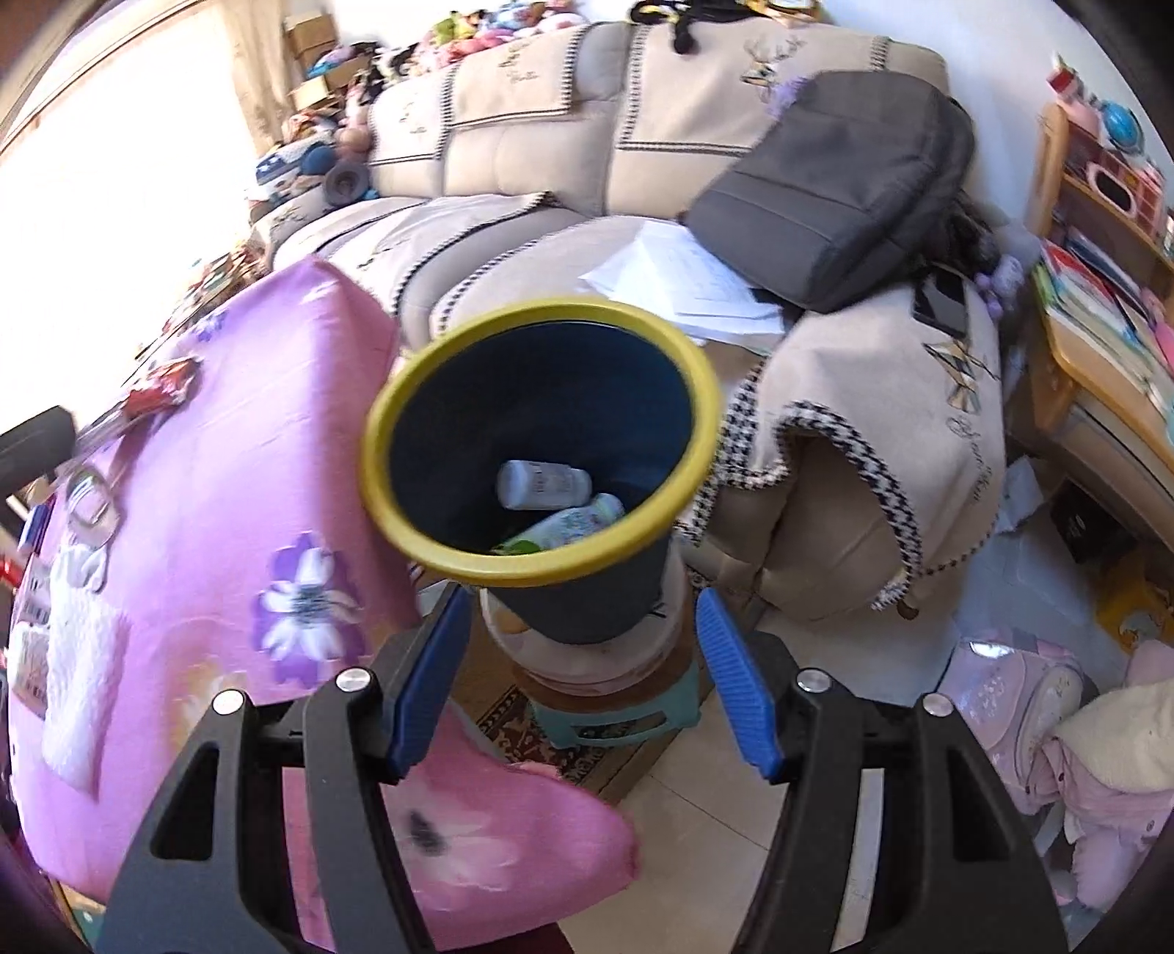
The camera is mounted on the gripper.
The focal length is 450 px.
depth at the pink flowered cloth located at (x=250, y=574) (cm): 17.3
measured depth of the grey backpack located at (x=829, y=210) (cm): 39.7
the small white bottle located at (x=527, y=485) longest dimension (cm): 9.2
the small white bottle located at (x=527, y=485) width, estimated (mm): 44
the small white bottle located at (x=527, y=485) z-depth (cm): 40.9
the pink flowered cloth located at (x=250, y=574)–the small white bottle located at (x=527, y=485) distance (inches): 10.4
